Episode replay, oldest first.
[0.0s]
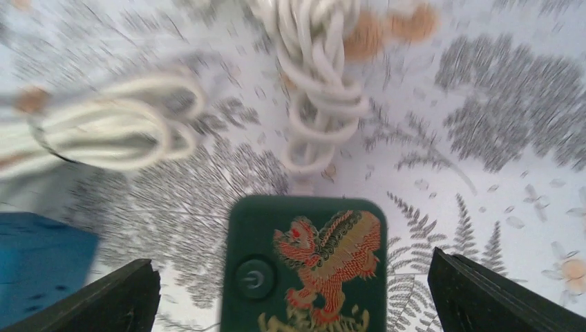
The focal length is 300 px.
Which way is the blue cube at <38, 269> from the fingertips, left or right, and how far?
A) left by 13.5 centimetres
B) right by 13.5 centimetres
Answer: A
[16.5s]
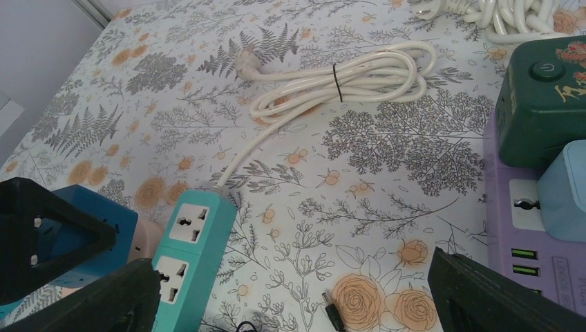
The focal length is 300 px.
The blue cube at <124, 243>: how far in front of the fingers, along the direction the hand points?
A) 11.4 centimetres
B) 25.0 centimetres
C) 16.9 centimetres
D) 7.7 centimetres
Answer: A
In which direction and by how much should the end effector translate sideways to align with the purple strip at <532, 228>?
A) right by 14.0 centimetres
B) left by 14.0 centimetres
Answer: A
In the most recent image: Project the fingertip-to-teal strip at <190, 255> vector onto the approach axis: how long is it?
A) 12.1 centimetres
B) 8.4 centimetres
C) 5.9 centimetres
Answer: A
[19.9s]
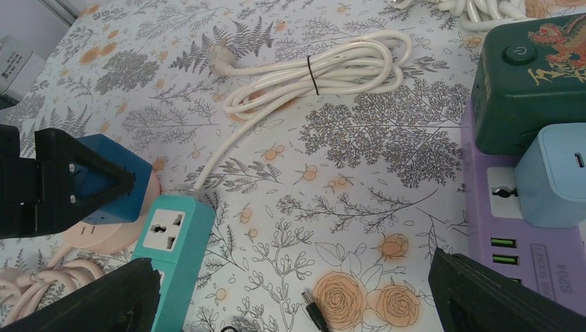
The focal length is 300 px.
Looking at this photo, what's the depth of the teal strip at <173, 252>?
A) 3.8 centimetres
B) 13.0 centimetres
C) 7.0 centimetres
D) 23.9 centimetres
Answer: D
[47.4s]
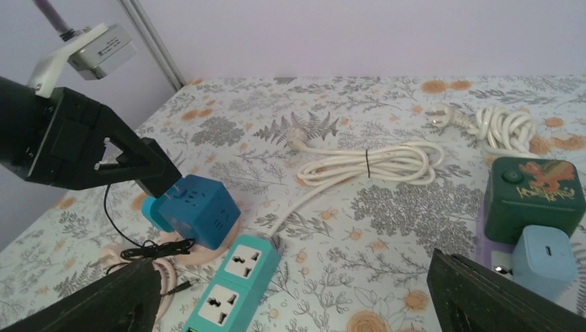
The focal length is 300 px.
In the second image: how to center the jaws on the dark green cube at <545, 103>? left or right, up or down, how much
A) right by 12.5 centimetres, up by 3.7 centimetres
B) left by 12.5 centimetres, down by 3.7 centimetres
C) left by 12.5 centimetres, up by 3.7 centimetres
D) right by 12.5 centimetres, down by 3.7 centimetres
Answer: A
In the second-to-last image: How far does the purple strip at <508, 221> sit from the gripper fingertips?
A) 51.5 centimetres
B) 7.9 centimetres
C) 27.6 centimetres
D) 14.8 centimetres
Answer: D
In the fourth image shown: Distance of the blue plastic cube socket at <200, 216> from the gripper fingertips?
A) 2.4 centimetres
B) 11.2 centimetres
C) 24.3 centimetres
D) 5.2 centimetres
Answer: C
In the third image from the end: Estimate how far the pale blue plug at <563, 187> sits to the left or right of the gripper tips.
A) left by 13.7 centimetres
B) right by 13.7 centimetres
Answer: B
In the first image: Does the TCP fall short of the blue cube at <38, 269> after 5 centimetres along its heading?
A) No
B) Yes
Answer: A
